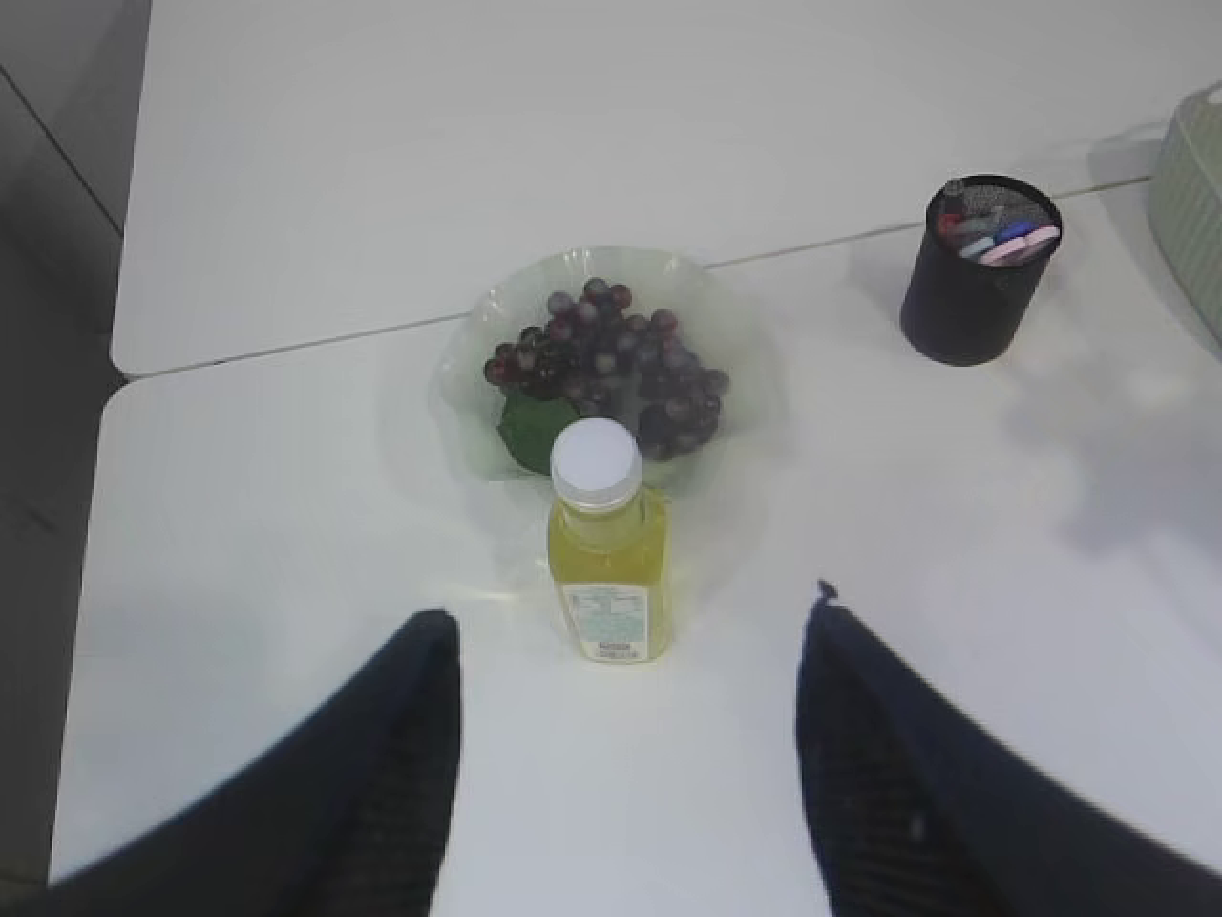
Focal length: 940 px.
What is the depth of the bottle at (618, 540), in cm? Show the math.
Physical size ≈ 5.9 cm
Endpoints: (548, 542), (666, 539)
Size in pixels = sqrt((666 - 548)^2 + (542 - 539)^2) = 118 px
Distance = focal length * physical size / size in pixels = 940 * 5.9 / 118 = 47.0 cm
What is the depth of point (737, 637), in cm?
57.4
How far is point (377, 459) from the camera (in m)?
0.662
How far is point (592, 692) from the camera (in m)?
0.562
